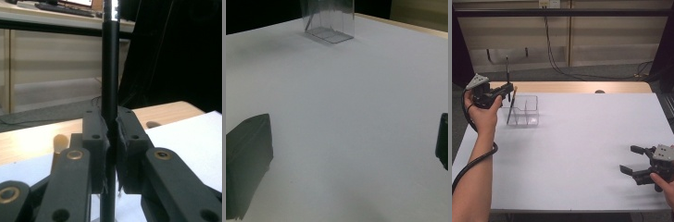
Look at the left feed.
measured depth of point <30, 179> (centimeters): 26.5
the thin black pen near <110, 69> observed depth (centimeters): 9.5
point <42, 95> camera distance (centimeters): 174.0
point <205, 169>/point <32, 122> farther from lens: point <32, 122>
